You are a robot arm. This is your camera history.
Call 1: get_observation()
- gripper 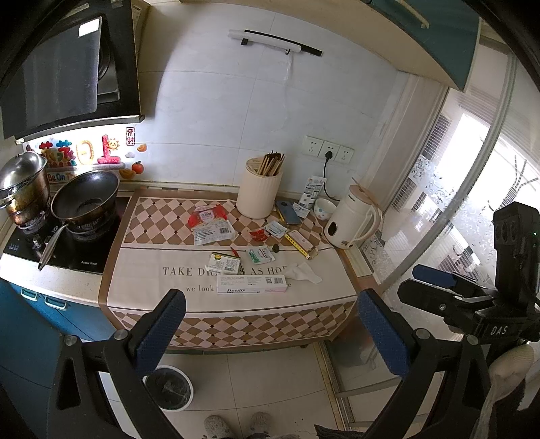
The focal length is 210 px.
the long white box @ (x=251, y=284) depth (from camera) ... 61 cm
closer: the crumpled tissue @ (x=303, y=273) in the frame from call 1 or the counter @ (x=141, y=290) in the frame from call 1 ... the counter
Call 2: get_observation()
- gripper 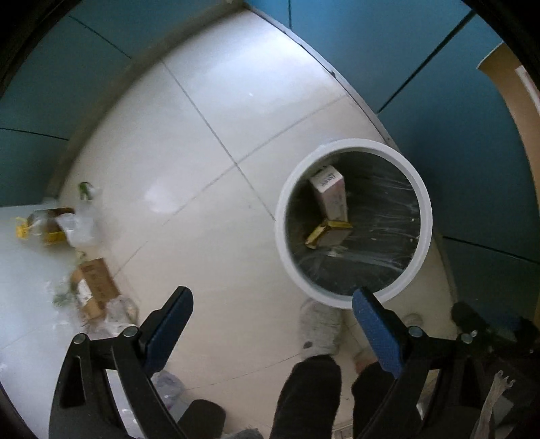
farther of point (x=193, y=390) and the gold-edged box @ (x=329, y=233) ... point (x=193, y=390)
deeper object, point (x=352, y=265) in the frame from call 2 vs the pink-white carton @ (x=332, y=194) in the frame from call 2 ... point (x=352, y=265) in the frame from call 2
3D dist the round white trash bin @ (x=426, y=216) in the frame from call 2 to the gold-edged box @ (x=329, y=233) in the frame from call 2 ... 18 cm
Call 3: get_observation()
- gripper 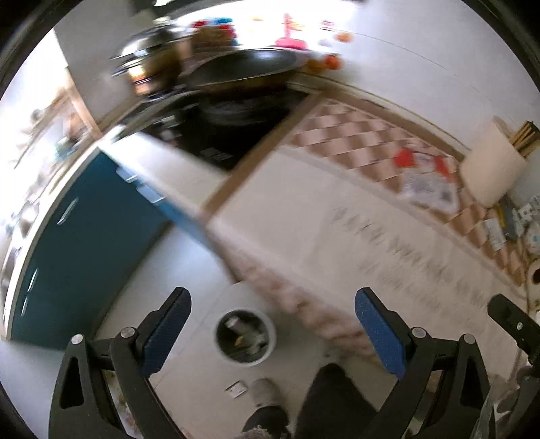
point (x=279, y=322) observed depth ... 96 cm
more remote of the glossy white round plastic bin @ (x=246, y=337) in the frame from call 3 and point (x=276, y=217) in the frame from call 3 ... the glossy white round plastic bin @ (x=246, y=337) in the frame from call 3
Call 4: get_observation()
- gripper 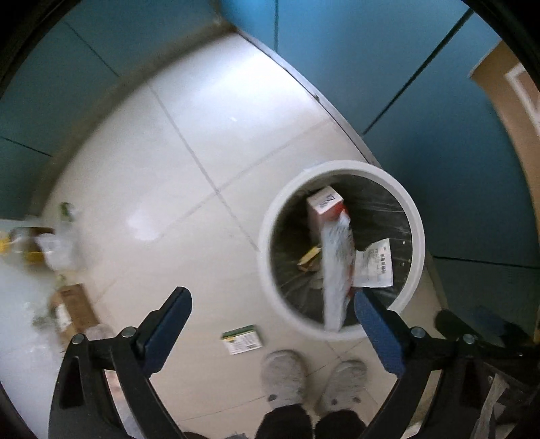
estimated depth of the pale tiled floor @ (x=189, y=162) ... 52 cm
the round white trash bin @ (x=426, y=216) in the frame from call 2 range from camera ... 25 cm
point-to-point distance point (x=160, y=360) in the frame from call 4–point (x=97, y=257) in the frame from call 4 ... 70 cm
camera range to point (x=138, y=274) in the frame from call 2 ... 60 cm
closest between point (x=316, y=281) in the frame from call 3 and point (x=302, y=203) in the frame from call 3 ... point (x=316, y=281) in the frame from call 3
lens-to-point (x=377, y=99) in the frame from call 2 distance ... 32 cm
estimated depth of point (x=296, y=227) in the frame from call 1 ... 87 cm
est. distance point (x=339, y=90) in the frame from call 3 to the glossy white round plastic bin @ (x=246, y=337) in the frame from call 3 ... 102 cm
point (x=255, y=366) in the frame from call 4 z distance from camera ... 50 cm
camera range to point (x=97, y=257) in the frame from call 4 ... 52 cm
